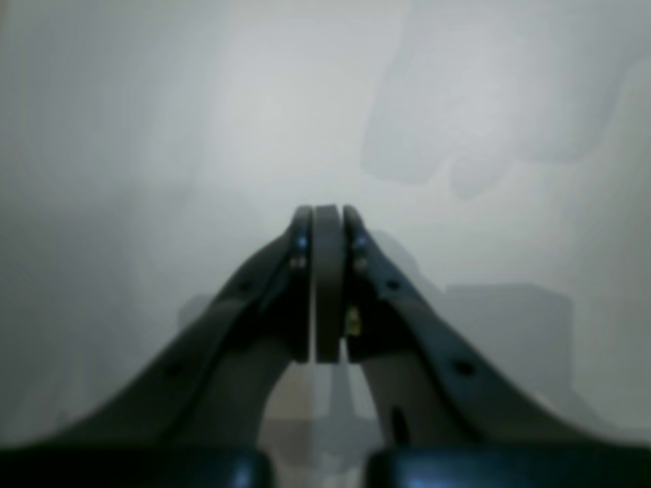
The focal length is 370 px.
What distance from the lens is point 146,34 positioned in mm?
145

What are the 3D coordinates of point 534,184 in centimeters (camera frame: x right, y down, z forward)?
(7.8, -2.2, 13.8)

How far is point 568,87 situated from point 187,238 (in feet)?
0.513

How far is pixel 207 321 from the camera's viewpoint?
0.240 feet

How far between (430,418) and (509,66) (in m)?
0.130

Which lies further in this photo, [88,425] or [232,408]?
[232,408]

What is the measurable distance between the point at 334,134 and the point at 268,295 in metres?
0.081

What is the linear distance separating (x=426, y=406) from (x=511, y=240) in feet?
0.323

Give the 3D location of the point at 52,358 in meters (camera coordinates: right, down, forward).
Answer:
(-0.122, 0.051, 0.162)

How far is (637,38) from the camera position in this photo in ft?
0.435

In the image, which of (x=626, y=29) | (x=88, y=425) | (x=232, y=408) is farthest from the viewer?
(x=626, y=29)

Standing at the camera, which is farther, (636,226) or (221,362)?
(636,226)

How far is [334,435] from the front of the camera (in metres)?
0.152

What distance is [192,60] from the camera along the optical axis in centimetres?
14.4

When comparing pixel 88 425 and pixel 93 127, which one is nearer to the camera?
pixel 88 425

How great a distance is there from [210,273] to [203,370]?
0.308 feet

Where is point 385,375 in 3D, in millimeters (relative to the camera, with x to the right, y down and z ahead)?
(14, 30, 84)

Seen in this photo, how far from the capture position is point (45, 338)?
162mm

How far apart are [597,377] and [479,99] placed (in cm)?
11.5

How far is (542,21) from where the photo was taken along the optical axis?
13.5 centimetres

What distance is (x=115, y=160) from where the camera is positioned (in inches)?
5.99

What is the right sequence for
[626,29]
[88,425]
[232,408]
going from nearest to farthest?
[88,425] → [232,408] → [626,29]

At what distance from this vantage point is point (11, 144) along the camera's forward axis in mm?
157
